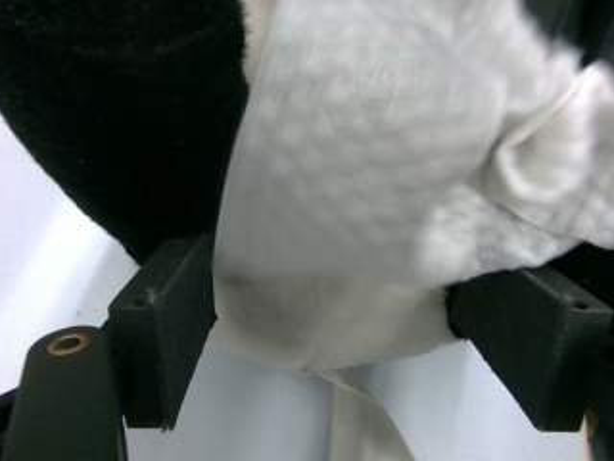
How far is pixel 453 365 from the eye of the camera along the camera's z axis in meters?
0.174

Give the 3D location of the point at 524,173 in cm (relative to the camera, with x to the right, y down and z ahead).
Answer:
(3.5, -0.9, 6.7)

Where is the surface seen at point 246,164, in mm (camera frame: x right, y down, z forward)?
(-11, -13, 79)

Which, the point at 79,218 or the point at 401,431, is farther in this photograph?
the point at 79,218

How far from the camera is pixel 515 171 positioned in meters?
0.067

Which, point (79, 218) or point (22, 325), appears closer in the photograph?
point (22, 325)

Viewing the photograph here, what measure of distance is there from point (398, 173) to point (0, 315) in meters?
0.190

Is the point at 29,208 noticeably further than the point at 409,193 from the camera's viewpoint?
Yes

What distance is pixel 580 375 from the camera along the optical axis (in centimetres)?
6.2

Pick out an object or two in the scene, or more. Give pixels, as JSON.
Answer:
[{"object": "panda plush", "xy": [83, 106]}]

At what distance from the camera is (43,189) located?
206mm

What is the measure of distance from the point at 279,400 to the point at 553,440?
0.108m

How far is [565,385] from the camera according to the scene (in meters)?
0.062

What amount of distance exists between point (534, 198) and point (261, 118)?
47mm

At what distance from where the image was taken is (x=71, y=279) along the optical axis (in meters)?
0.186

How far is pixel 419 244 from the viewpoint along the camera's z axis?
0.074 metres

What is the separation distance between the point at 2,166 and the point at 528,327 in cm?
24.6

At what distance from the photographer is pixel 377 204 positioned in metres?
0.075
